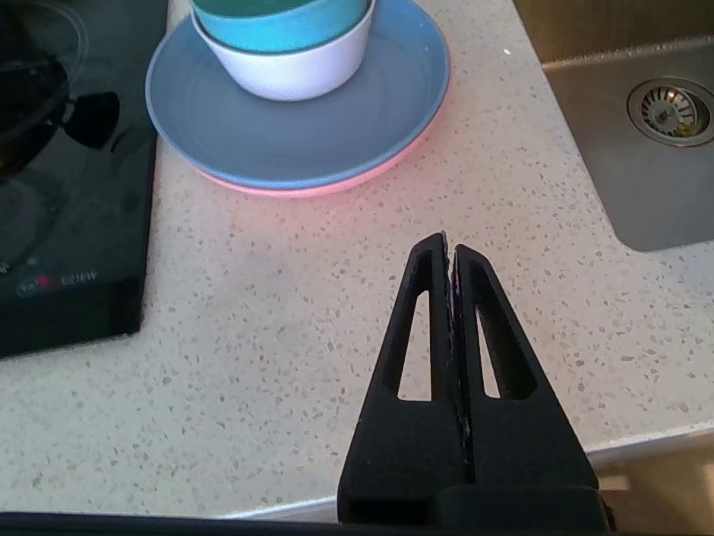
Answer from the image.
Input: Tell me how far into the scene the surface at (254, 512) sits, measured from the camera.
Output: The depth is 233 mm.
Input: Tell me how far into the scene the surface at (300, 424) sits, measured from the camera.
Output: The depth is 251 mm.
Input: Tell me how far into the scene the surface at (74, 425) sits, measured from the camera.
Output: The depth is 272 mm.
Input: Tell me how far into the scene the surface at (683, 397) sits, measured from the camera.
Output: The depth is 229 mm.
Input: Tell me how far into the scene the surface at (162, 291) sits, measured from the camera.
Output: The depth is 300 mm.
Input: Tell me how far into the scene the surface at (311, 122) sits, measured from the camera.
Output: The depth is 336 mm.
